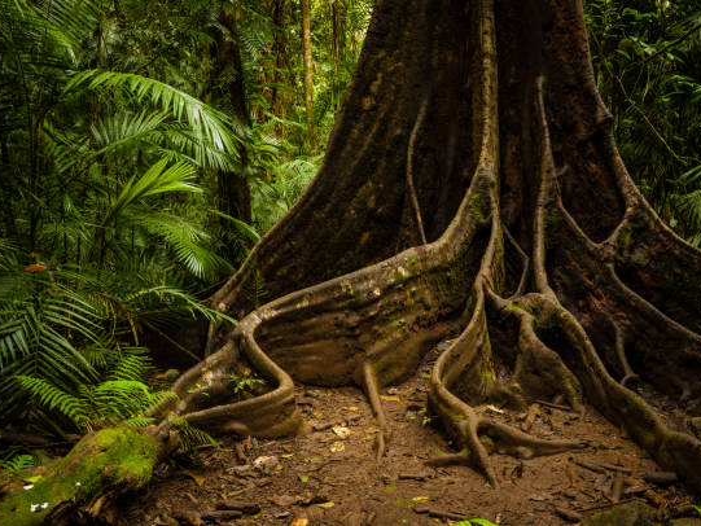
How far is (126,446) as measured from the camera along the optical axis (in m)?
2.07

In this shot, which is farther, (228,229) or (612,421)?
(228,229)

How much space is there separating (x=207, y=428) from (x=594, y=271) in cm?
314

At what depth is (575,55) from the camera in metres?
4.47

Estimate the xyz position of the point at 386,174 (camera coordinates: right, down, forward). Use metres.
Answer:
(0.36, -0.90, 4.75)

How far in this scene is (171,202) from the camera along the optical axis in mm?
5919

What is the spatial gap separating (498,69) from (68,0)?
3845 mm

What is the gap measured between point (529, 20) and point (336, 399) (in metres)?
4.09

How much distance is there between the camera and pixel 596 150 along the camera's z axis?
4394 millimetres

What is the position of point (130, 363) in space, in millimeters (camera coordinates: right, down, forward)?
(-1340, 610, 2807)

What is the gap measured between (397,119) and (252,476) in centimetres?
362

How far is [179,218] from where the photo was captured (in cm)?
438

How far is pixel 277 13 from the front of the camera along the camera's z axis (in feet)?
33.0

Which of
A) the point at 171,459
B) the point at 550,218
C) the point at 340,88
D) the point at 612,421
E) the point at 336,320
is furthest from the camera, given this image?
the point at 340,88

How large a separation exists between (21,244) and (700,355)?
457cm

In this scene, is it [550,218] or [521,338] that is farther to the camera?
[550,218]

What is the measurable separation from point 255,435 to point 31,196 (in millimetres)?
2017

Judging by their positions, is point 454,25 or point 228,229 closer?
point 454,25

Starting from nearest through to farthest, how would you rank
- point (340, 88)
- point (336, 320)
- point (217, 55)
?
point (336, 320), point (217, 55), point (340, 88)

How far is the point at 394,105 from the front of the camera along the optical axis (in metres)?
4.80

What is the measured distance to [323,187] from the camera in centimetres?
464

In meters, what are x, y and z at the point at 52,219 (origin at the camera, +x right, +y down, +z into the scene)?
(-2.08, -0.30, 3.20)

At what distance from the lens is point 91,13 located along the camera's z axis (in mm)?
3254
